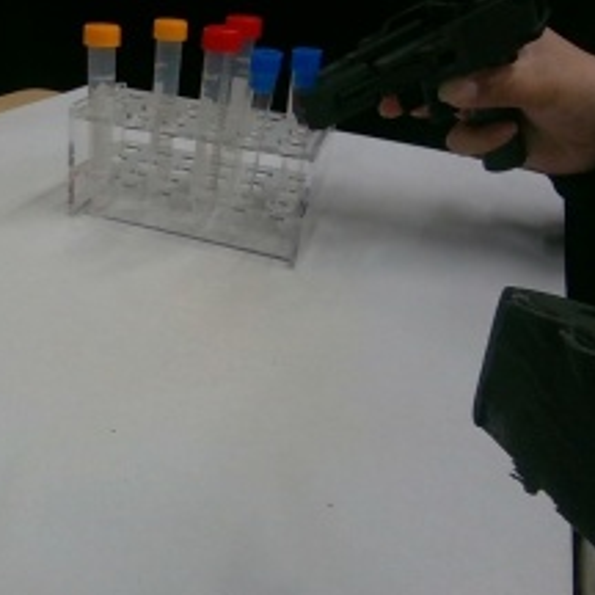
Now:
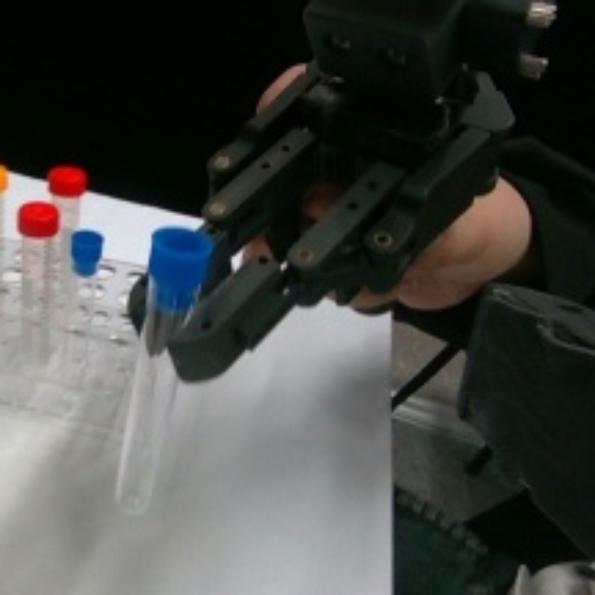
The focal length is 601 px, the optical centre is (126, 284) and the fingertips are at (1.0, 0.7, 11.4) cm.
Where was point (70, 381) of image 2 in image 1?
[240, 205]
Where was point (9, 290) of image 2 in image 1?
[186, 115]
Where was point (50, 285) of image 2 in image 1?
[228, 100]
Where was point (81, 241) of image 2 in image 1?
[261, 54]
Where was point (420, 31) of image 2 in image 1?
out of view
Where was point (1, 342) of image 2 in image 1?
[176, 169]
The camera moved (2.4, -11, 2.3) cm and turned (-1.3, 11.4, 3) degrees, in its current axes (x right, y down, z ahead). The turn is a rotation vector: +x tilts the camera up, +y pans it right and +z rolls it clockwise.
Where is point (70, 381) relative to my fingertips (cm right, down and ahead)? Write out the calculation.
In image 1: (240, 205)
Lens distortion: small
Without the rotation = (240, 205) rotated by (1.3, -11.4, -3) degrees = (115, 190)
Disparity in y = 190 - 381 = -191 px
Pixels from centre = 190 - 284 = -94 px
Depth = (focal length · move down - pixels from centre · move ahead) / disparity = (601 · (-11) - (-94) · 2.3) / (-191) = (-6611 - (-216.2)) / (-191) = -6394.8 / (-191) = 33.5 cm
Right of the camera = (x - centre x) · depth / focal length = (70 - 126) · 33.5 / 601 = -3.1 cm
Down from the camera = (y - centre y) · depth / focal length = (381 - 284) · 33.5 / 601 = 5.4 cm
From the fingertips = (right, down, depth) - fingertips = (-3.1, 5.4, 33.5) - (1.0, 0.7, 11.4) = (-4.1, 4.7, 22.1) cm
Is that point where the fingertips would close? no
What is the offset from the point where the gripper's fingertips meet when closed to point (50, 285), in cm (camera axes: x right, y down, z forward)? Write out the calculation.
In image 1: (228, 100)
Lens distortion: small
Without the rotation = (228, 100) rotated by (1.3, -11.4, -3) degrees = (98, 85)
Disparity in y = 85 - 285 = -200 px
Pixels from centre = 85 - 284 = -199 px
Depth = (focal length · move down - pixels from centre · move ahead) / disparity = (601 · (-11) - (-199) · 2.3) / (-200) = (-6611 - (-457.7)) / (-200) = -6153.3 / (-200) = 30.8 cm
Right of the camera = (x - centre x) · depth / focal length = (50 - 126) · 30.8 / 601 = -3.9 cm
Down from the camera = (y - centre y) · depth / focal length = (285 - 284) · 30.8 / 601 = 0.1 cm
From the fingertips = (right, down, depth) - fingertips = (-3.9, 0.1, 30.8) - (1.0, 0.7, 11.4) = (-4.9, -0.6, 19.4) cm
Is that point where the fingertips would close? no
